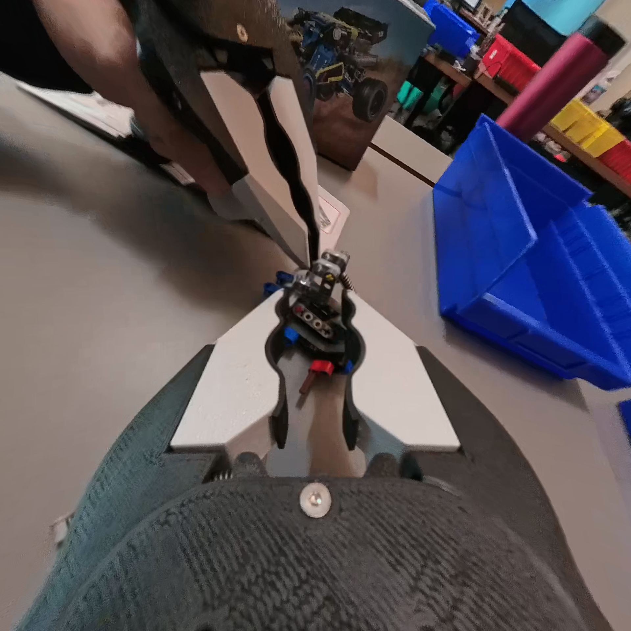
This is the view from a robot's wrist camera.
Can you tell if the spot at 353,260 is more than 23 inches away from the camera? No.
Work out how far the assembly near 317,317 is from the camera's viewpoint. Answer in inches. 6.5 inches.
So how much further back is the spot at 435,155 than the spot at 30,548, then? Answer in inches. 16.2 inches.
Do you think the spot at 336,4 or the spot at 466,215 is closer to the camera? The spot at 336,4.
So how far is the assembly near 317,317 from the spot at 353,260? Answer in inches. 4.5 inches.
